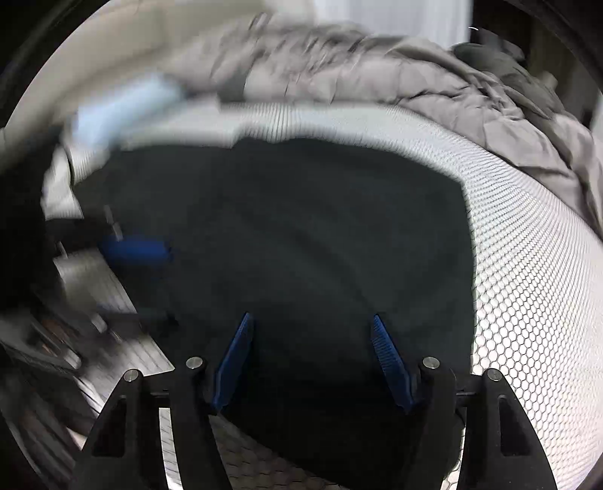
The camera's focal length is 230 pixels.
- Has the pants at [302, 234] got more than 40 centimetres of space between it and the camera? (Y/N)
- N
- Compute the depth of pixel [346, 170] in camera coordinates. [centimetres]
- 20.6 centimetres
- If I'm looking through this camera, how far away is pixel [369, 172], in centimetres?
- 20.6 centimetres
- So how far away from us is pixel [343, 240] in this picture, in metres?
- 0.159 metres
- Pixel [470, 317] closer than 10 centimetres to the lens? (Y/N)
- N
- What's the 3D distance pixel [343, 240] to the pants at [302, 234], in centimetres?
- 3.0 centimetres
